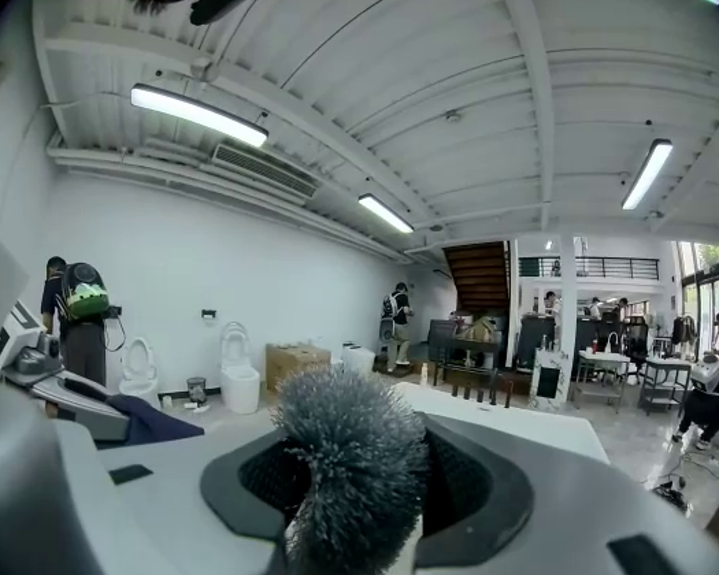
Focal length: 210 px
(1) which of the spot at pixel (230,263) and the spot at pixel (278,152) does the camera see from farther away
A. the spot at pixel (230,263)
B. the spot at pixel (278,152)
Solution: A. the spot at pixel (230,263)
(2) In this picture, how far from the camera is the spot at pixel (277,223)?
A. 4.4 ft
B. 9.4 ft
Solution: B. 9.4 ft
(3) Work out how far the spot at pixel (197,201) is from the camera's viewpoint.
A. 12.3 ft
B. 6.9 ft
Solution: B. 6.9 ft
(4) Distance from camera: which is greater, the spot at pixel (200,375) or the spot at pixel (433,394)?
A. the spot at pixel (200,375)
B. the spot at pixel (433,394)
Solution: A. the spot at pixel (200,375)
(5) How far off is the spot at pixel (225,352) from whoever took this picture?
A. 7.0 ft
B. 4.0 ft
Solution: A. 7.0 ft
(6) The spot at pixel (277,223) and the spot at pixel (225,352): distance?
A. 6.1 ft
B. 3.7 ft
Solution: A. 6.1 ft
